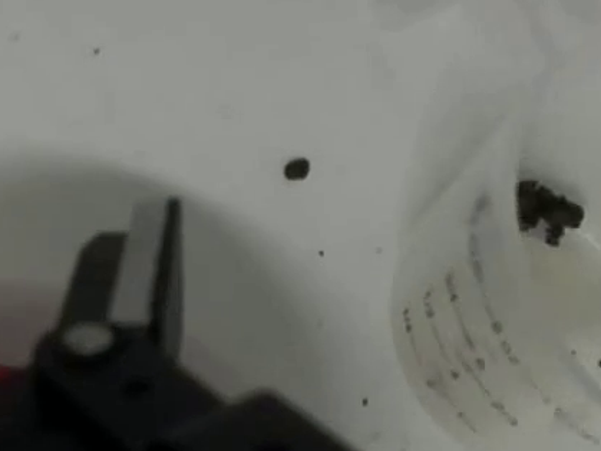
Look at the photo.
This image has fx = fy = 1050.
the spot at column 432, row 107 z distance from camera: 26.4 cm
camera depth of the spot at column 162, row 170: 25.8 cm
the spot at column 134, row 435 z-depth: 10.2 cm
